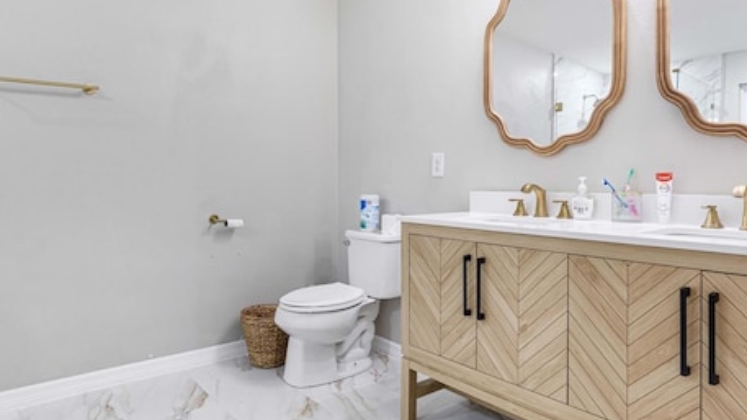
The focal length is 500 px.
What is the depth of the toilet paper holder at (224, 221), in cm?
271.7
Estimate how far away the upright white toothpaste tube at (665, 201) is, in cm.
167.3
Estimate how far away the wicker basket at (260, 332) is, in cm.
260.0
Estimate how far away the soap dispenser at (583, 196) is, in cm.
189.6
